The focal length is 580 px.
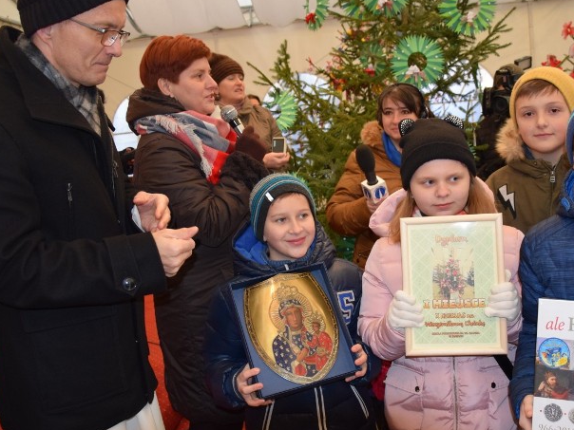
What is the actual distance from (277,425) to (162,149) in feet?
3.86

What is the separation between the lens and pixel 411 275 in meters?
1.78

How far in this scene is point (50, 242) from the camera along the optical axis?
154cm

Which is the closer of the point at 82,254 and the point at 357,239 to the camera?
the point at 82,254

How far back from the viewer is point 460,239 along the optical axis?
1755 mm

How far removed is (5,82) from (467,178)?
1.48 meters

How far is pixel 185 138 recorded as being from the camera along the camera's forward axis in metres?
2.46

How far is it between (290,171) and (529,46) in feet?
30.3

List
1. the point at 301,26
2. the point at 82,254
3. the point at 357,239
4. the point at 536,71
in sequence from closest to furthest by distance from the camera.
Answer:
the point at 82,254, the point at 536,71, the point at 357,239, the point at 301,26

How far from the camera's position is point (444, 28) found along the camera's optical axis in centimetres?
370

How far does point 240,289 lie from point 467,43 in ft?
8.82

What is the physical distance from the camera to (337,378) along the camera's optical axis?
6.12 ft

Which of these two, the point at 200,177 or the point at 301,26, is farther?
the point at 301,26

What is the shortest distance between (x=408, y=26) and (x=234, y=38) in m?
9.23

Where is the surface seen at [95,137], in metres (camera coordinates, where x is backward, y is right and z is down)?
(-1.73, -0.55, -0.23)

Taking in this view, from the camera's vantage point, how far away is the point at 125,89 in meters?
13.4

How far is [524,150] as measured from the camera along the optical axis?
7.90ft

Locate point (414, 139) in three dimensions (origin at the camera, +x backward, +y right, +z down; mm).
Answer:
(-2099, 472, -281)

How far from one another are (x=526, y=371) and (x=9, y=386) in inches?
57.8

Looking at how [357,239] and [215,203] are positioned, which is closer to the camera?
[215,203]

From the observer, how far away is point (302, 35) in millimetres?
11953

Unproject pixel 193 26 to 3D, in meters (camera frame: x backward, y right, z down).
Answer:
(-11.64, -1.84, -3.75)

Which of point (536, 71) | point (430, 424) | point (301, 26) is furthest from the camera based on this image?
point (301, 26)
